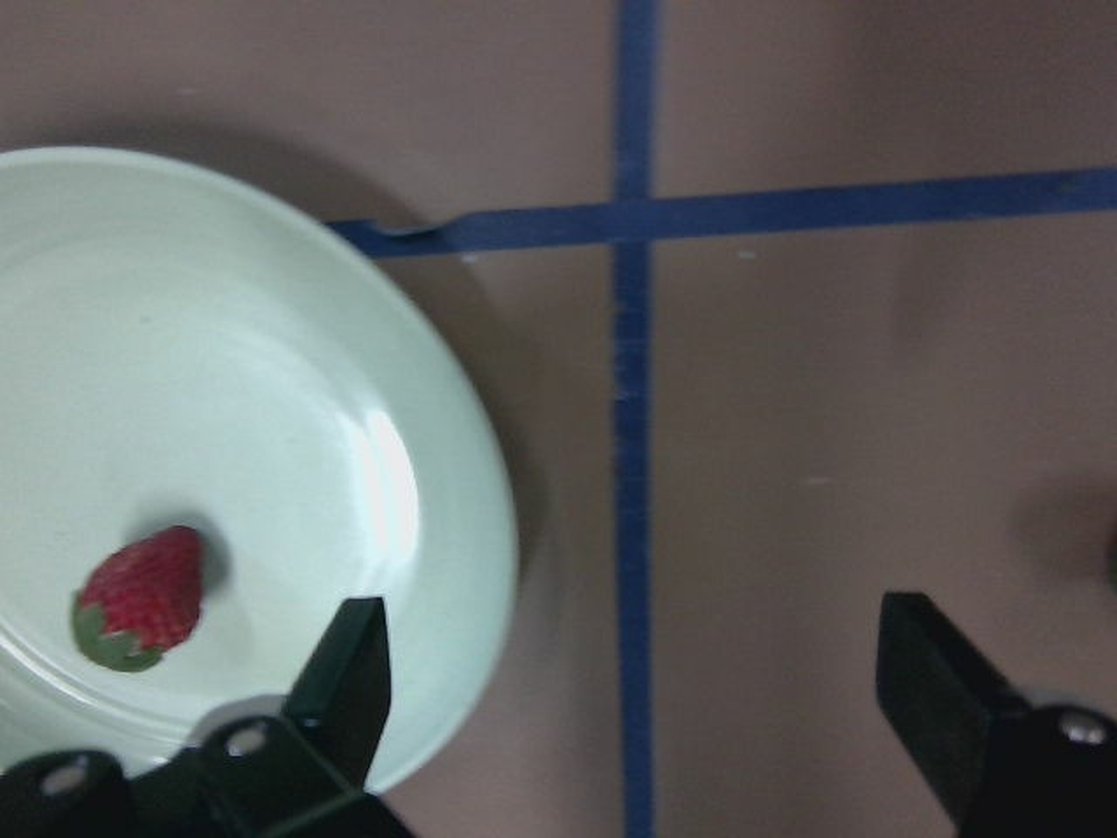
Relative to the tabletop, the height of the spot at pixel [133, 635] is 3.1 cm.
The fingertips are 6.8 cm off the tabletop.
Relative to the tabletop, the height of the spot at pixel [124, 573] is 2.6 cm.
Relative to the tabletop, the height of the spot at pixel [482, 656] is 1.9 cm.
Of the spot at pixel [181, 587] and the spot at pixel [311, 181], the spot at pixel [181, 587] is higher.
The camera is 20.2 cm above the tabletop.
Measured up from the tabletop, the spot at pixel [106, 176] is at 1.9 cm.
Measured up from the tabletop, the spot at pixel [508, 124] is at 0.0 cm.
